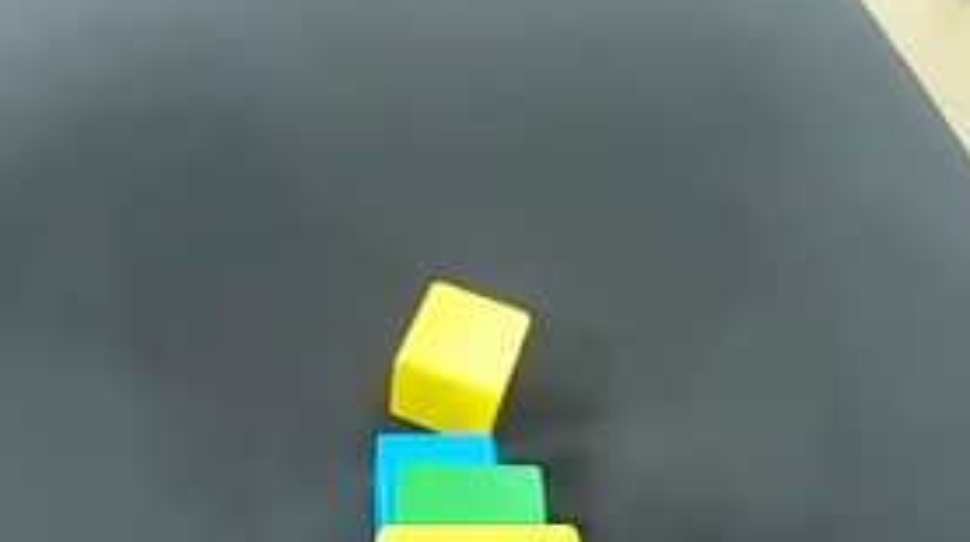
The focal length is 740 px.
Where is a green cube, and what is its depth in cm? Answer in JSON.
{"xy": [439, 494], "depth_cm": 14.4}
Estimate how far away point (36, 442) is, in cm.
18.7
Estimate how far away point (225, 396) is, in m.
0.21
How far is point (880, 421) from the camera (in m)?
0.25
